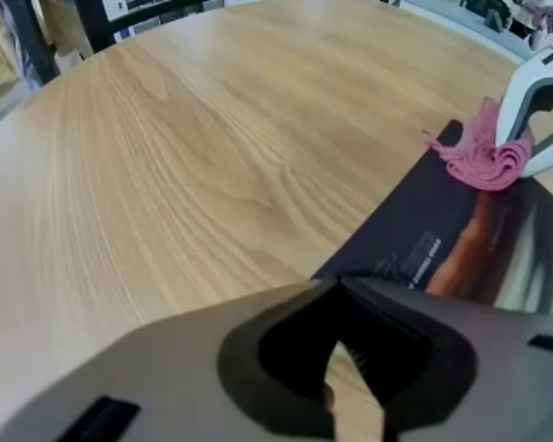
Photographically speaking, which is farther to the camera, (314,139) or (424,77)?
(424,77)

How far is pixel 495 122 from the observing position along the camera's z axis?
10.6 cm

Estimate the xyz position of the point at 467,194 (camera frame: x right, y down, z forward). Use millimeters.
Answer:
(144, -13, 122)

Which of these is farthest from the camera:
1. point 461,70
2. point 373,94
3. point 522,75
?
point 461,70

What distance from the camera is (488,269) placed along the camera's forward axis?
0.099m

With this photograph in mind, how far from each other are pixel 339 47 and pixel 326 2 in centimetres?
37.7

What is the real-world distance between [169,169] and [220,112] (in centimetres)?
6.9

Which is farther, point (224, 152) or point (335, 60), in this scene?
point (335, 60)

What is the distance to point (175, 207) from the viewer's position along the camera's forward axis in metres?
0.142

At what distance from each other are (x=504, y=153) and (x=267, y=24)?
0.409m

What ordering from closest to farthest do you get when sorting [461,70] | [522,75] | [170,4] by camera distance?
[522,75] < [461,70] < [170,4]

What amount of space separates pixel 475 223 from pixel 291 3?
609 millimetres

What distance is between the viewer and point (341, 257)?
0.118 meters

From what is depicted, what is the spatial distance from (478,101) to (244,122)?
307mm

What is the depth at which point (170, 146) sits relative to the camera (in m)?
0.165

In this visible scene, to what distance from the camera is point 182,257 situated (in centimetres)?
12.8

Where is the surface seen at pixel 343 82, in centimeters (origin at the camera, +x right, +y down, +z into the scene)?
(6.8, -15.1, 19.2)

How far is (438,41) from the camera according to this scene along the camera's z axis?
272mm

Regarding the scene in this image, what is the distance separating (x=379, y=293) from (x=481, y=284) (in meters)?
0.081

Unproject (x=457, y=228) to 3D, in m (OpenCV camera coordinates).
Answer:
(0.120, 0.012, 0.113)

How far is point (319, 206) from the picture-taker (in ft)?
0.439

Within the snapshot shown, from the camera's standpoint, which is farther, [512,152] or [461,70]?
[461,70]

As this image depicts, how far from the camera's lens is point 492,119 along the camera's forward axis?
109 millimetres
